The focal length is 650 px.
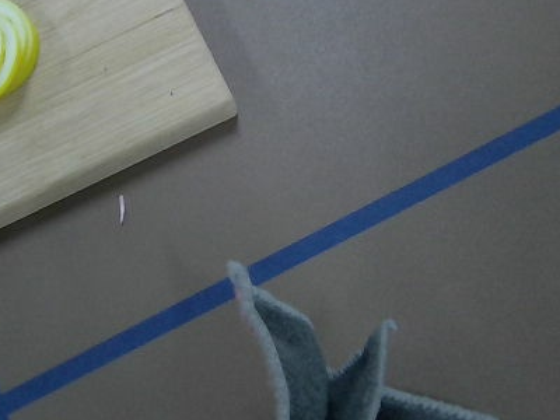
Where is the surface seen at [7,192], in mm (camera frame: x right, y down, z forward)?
(-133, -8, 308)

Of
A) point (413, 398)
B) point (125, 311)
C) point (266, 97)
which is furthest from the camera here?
point (266, 97)

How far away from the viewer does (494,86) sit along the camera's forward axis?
31.5cm

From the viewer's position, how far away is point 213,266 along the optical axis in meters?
0.305

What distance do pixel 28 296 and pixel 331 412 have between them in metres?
0.172

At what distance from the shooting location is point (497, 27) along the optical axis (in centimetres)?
32.4

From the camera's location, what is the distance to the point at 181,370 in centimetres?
29.3

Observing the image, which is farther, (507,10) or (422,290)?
(507,10)

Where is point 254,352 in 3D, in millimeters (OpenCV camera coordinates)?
(-12, 63, 292)

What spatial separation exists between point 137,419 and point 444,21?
24.0cm

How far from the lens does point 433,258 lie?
0.296 metres

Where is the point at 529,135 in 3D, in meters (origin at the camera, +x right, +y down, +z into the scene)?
(0.115, -0.035, 0.307)

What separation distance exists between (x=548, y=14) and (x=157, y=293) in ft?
0.762

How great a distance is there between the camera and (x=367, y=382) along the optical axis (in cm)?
20.5

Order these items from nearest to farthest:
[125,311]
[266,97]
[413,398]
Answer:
[413,398]
[125,311]
[266,97]

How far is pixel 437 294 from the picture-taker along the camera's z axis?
0.292 meters

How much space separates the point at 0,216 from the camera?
0.309m

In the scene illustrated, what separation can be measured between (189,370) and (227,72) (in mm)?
149

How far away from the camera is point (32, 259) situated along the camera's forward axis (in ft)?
1.031

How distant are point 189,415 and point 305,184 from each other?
117 millimetres

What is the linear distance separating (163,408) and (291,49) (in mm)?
185

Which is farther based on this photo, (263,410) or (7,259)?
(7,259)
